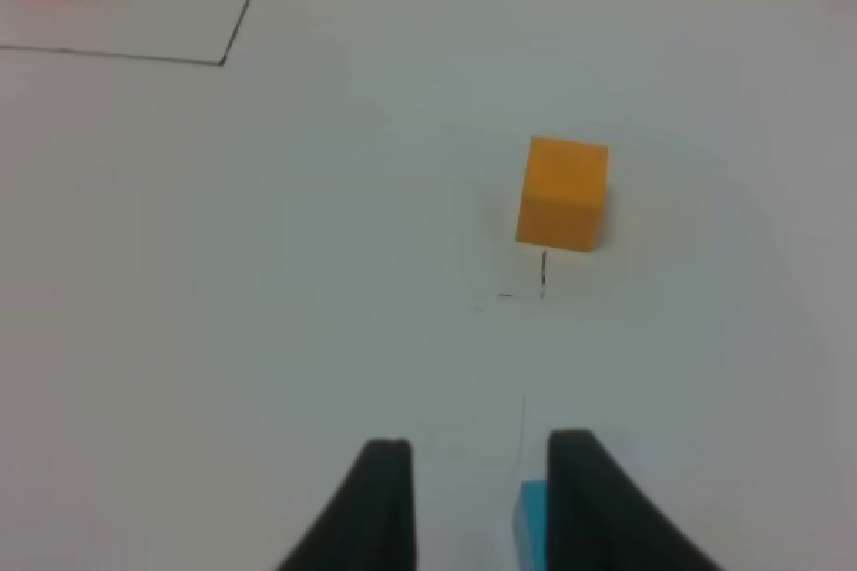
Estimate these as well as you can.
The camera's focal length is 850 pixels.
| the loose blue cube @ (528, 537) left/right of gripper | Right |
| forward distance from the jaw tips along the gripper's axis to the loose blue cube @ (528, 537) | 16.6 cm |
| wrist cam up-down from the tool axis to the loose blue cube @ (528, 537) | Down by 14.9 cm |
